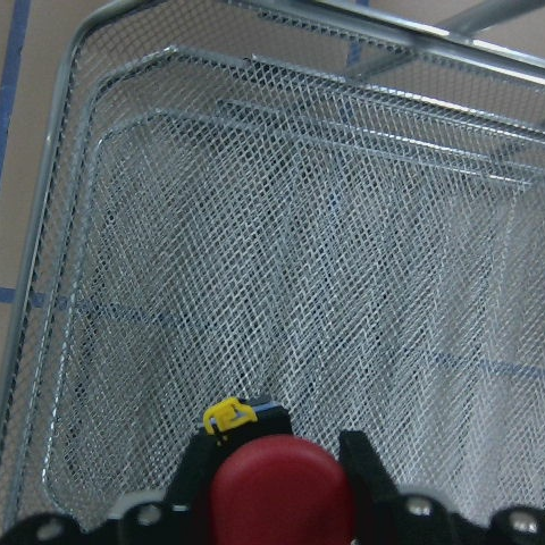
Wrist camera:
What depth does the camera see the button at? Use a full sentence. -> The camera is separated from the button by 12.9 cm.
